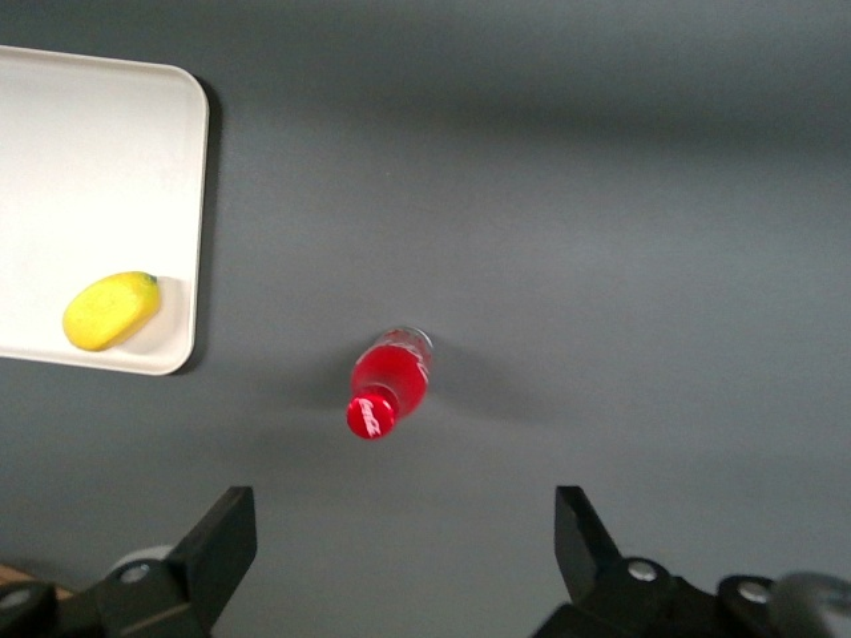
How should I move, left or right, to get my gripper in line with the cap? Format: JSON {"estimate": "left"}
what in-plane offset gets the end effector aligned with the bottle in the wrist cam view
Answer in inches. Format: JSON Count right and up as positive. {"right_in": -0.6, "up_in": 0.0}
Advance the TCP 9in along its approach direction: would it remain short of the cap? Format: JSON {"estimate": false}
